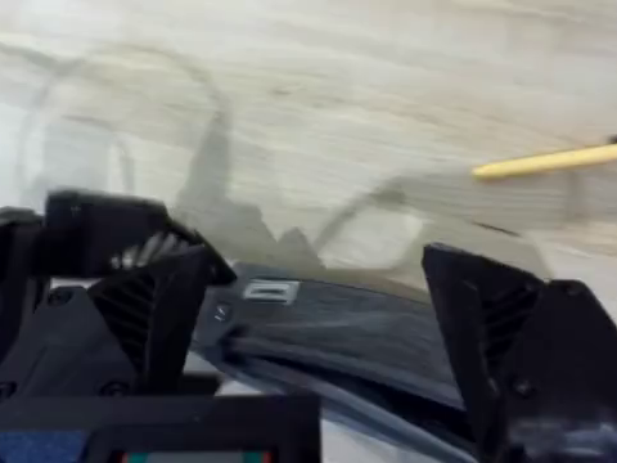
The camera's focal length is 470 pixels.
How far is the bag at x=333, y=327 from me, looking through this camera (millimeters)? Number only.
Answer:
252
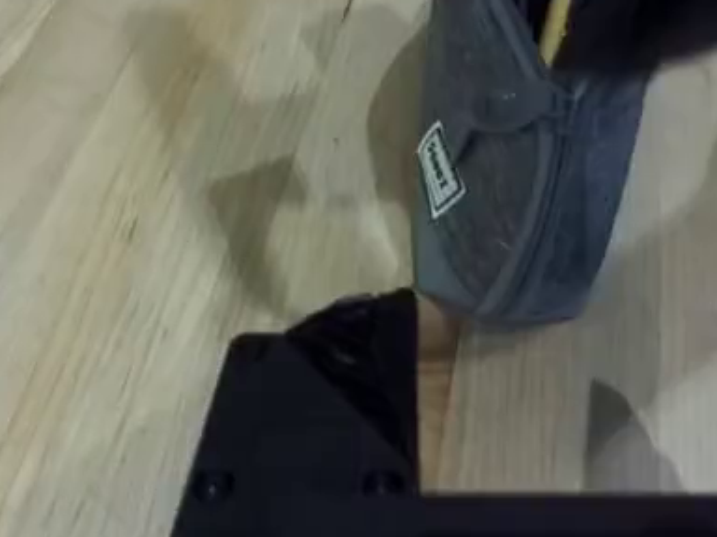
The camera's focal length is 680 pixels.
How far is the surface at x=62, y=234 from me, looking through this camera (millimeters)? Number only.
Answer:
293
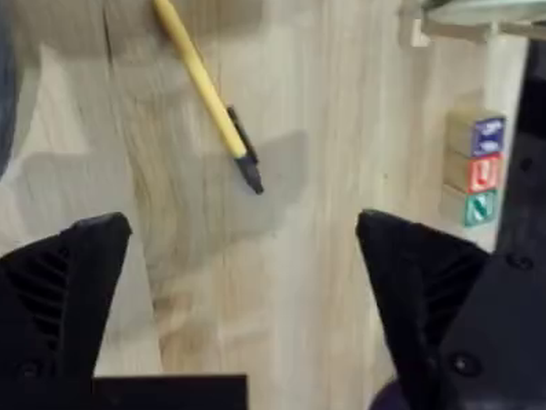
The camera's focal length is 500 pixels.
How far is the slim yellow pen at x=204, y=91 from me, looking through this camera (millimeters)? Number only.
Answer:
306
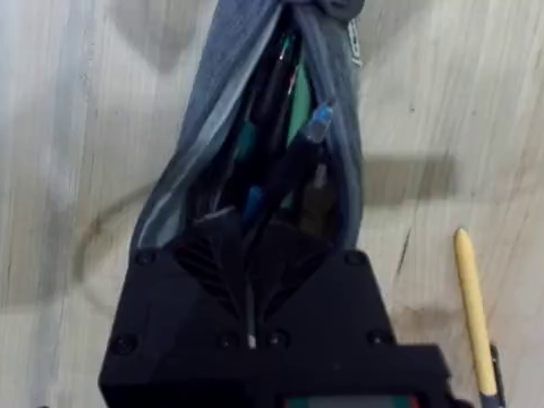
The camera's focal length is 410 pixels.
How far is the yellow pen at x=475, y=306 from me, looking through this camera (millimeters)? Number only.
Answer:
277
